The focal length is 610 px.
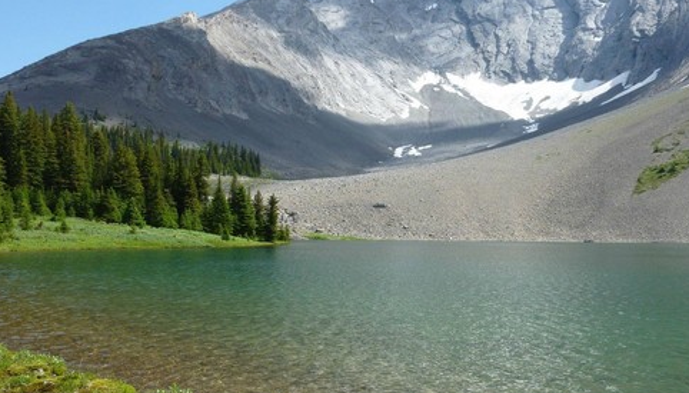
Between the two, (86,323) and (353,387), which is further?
(86,323)

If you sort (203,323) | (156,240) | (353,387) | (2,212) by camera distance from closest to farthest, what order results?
(353,387) → (203,323) → (2,212) → (156,240)

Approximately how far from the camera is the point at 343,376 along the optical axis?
770 inches

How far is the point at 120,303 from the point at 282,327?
1040 cm

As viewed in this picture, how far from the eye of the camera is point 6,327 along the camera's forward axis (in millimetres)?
24856

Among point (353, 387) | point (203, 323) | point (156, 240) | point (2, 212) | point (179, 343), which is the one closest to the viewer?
point (353, 387)

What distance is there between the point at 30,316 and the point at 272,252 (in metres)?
50.6

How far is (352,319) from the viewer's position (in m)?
29.6

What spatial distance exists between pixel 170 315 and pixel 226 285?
490 inches

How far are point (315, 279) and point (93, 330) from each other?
76.6ft

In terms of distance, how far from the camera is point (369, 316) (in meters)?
30.6

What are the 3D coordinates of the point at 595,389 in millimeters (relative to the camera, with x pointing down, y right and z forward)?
(5816, 7575, 18533)

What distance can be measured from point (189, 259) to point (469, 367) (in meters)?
45.2

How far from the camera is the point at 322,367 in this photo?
20.5 m

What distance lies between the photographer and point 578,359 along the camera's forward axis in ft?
73.2

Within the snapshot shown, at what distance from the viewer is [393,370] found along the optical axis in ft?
66.9

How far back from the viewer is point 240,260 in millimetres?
62581

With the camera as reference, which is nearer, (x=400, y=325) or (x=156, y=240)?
(x=400, y=325)

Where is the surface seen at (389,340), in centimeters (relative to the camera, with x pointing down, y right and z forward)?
(585, 184, 2507)

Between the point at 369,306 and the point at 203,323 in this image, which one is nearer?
the point at 203,323

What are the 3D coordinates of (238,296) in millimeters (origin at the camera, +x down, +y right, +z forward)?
(5831, -6209, 36225)

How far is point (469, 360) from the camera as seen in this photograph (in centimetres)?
2204

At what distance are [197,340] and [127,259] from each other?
3761 centimetres
